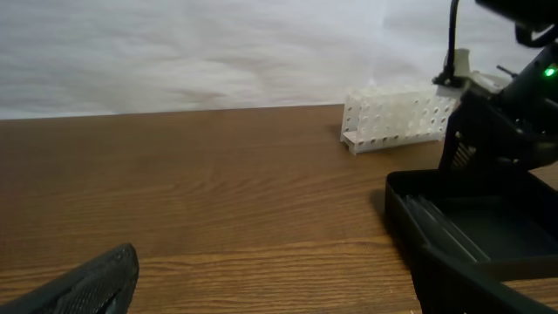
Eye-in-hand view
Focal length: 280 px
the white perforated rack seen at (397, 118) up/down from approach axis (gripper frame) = down by 66 mm
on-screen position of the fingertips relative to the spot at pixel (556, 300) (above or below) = above
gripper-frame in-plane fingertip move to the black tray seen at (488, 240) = right by 232 mm, down by 144 mm
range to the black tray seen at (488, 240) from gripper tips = 323 mm
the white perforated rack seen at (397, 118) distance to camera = 444 mm
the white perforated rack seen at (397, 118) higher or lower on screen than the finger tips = higher
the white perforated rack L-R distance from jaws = right by 184 mm
